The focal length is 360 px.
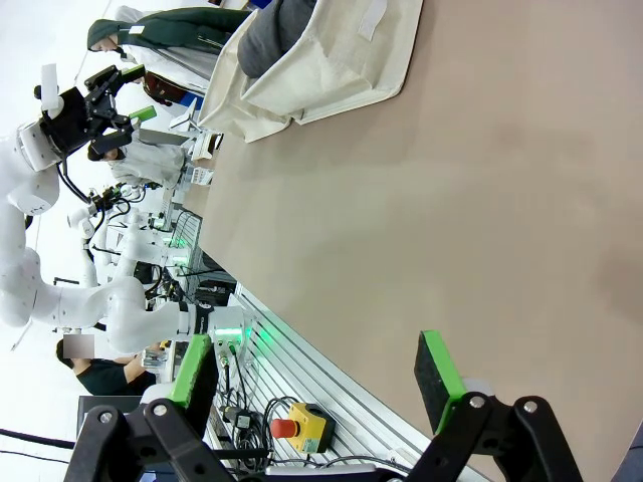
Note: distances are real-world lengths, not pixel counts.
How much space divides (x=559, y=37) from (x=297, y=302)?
1.468 ft

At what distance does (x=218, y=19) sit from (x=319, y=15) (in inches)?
66.98

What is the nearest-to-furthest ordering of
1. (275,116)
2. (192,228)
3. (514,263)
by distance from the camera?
(514,263), (275,116), (192,228)

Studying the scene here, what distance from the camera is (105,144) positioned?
45.6 cm

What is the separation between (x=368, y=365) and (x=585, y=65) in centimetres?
34.2

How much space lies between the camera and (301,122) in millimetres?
600

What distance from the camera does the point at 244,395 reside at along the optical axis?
0.968m

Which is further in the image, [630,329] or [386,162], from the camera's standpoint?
[386,162]

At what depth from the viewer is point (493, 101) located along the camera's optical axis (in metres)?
0.280

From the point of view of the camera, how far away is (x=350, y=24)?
34.5cm

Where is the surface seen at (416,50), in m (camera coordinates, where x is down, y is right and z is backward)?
(-0.235, 0.111, -0.379)

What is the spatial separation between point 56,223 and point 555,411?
18.204ft

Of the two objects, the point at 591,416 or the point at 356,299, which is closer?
the point at 591,416

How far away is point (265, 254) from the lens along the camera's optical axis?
0.634 metres

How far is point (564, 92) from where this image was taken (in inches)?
8.66

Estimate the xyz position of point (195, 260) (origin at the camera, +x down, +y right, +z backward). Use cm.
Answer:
(7.0, -70.9, -194.9)

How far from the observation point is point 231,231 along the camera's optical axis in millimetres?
837

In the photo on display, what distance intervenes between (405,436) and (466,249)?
0.332 metres

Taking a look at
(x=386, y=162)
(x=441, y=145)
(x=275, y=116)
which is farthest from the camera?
(x=275, y=116)

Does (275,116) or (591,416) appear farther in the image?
(275,116)

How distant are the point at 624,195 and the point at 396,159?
9.62 inches

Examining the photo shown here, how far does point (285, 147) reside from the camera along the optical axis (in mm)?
658

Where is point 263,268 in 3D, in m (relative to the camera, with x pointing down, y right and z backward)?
(0.036, -0.103, -0.634)
